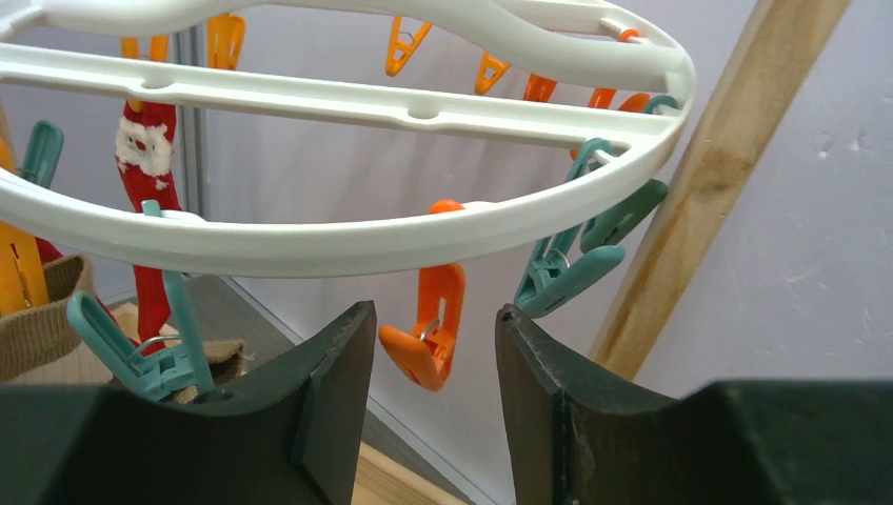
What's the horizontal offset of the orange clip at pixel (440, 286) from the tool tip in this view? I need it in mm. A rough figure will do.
right by 3 millimetres
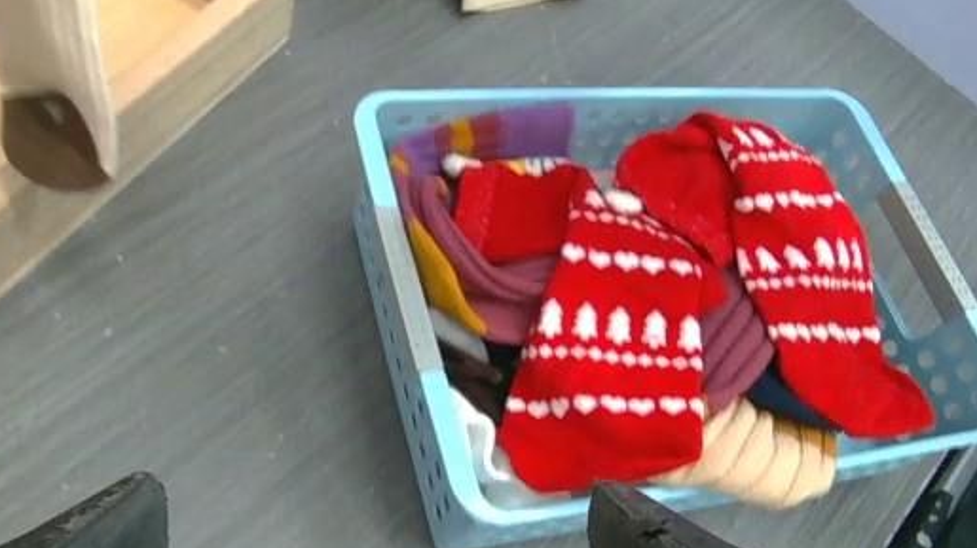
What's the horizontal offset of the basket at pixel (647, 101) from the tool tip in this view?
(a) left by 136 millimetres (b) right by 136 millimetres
b
